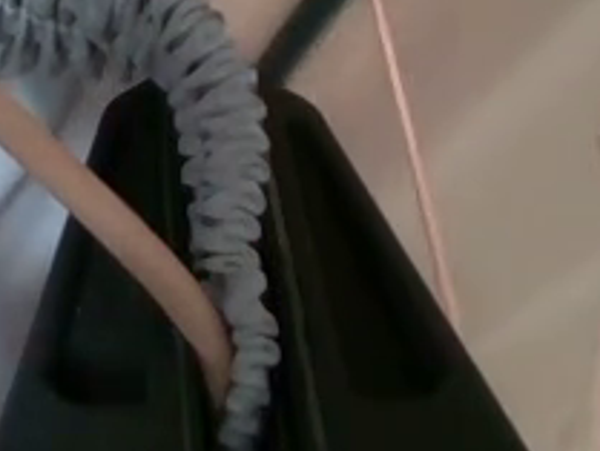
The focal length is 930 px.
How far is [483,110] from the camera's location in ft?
2.39

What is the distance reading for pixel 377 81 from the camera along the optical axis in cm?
70.0

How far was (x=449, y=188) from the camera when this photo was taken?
2.661ft

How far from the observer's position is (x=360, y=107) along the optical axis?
723 mm

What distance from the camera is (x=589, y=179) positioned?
31.65 inches

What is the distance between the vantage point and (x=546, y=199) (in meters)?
0.83
